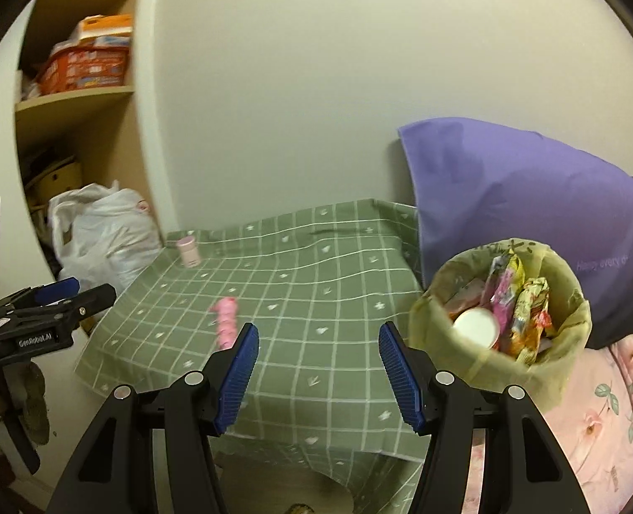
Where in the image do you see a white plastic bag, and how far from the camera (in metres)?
(105,238), 0.410 metres

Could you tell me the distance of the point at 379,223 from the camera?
1.775ft

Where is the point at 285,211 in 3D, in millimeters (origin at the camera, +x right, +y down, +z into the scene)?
(-73, -106, 603)

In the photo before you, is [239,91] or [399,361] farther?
[239,91]

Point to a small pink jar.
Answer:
(189,250)

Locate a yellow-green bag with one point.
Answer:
[499,317]

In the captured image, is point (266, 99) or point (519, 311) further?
point (266, 99)

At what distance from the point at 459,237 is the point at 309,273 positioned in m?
0.300

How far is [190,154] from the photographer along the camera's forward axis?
1.811 feet

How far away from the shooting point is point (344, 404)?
0.911 ft

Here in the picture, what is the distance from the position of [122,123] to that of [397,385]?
2.448 ft

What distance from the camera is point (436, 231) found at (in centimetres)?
42.4

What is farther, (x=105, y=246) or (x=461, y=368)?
(x=105, y=246)

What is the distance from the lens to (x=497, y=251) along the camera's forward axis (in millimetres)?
306

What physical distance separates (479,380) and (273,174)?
542 mm

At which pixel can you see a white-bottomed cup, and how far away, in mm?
(476,326), 211 mm

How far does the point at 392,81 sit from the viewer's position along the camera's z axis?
0.427 m

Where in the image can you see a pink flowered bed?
(601, 434)

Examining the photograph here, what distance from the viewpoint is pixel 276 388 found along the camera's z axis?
11.83 inches

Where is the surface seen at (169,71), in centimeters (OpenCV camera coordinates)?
(-36.4, -46.2, 43.8)

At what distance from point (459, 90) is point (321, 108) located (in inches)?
12.14

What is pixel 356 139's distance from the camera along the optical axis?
1.647 feet

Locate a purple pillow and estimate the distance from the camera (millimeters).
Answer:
(526, 192), 359 millimeters
